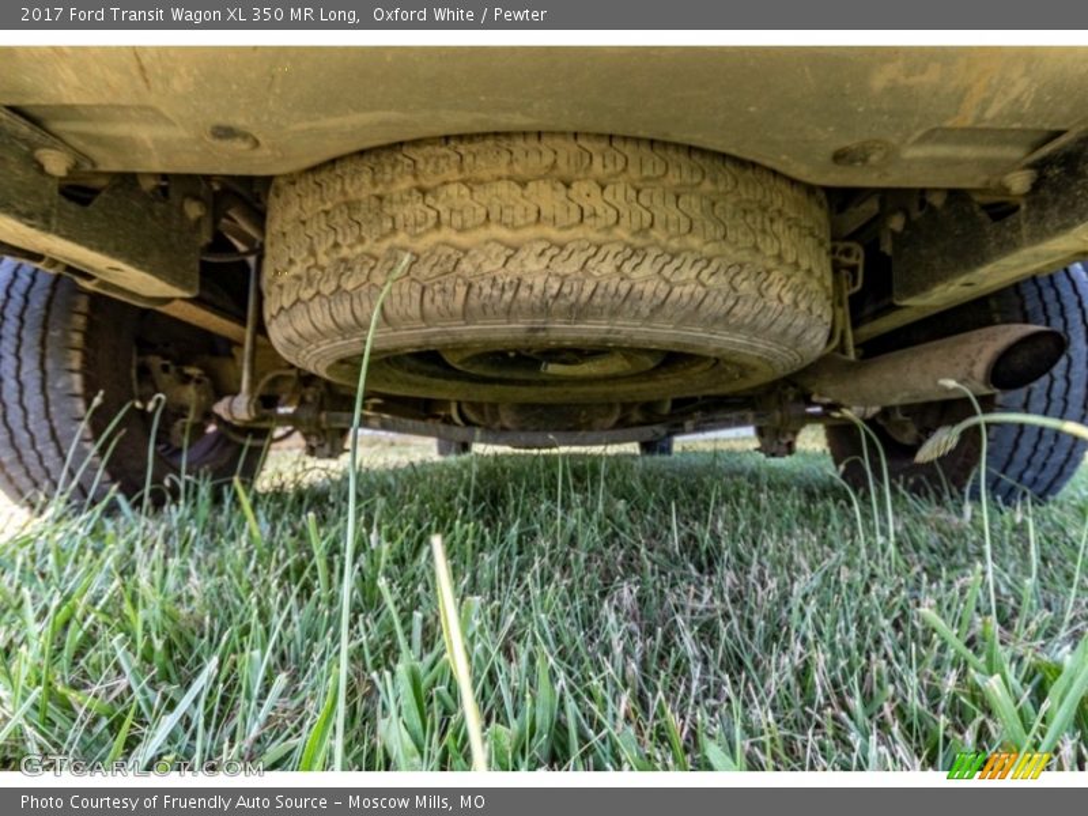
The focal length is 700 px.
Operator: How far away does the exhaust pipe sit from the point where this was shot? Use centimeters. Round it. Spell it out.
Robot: ninety-eight centimetres
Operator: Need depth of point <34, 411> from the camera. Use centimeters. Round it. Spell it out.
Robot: one hundred twenty-one centimetres
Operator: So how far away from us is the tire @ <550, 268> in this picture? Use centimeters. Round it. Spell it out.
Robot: seventy-eight centimetres
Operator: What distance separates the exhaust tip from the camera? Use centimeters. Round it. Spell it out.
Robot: ninety-three centimetres
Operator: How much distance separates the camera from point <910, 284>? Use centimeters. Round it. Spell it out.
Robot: one hundred two centimetres
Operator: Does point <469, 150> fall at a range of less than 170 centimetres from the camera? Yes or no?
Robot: yes
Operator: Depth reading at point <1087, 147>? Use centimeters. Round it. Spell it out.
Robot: seventy-eight centimetres
